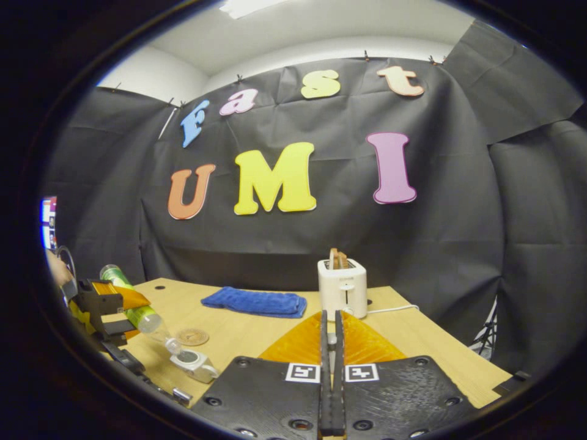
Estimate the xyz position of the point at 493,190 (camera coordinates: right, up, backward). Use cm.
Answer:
(66.3, 12.6, -40.1)

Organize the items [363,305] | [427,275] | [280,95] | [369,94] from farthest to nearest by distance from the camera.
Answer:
[280,95], [369,94], [427,275], [363,305]

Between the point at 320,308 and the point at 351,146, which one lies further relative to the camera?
the point at 351,146

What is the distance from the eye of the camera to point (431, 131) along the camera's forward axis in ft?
1.724

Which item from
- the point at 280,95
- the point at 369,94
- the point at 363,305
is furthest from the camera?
the point at 280,95

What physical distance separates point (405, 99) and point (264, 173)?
687 mm

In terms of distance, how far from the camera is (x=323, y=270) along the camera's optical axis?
19.22 inches

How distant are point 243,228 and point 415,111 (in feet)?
2.799

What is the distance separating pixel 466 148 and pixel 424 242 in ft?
1.427

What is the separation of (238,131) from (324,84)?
1.609ft

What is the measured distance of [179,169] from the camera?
928mm

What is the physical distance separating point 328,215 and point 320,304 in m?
0.341

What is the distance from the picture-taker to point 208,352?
309 millimetres

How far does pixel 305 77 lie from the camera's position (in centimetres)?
78.7

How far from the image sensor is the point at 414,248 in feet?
1.871

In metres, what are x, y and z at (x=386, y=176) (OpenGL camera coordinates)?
(0.304, 0.169, -0.591)

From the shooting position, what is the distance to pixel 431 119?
0.518 meters

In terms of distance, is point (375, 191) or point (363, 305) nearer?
point (363, 305)

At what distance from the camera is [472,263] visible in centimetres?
44.0

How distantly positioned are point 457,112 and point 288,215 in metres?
0.821

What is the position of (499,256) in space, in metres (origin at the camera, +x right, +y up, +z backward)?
(0.687, -0.144, -0.380)

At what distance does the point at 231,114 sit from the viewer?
34.78 inches
